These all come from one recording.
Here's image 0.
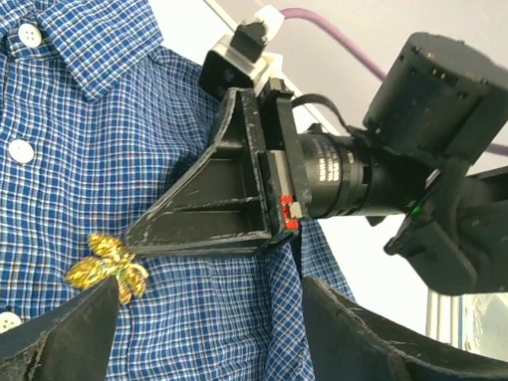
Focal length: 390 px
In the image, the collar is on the left.
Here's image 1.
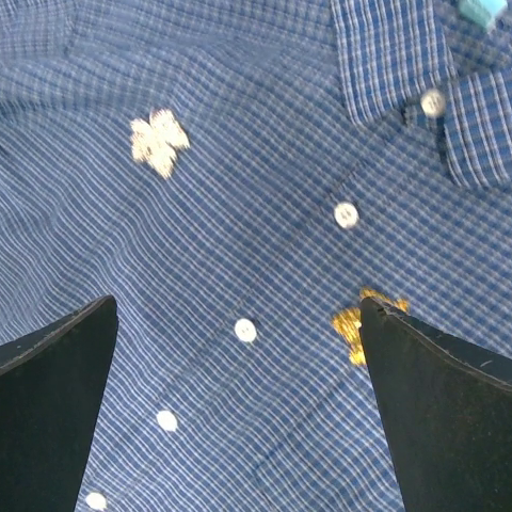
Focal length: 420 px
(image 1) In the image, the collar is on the right.
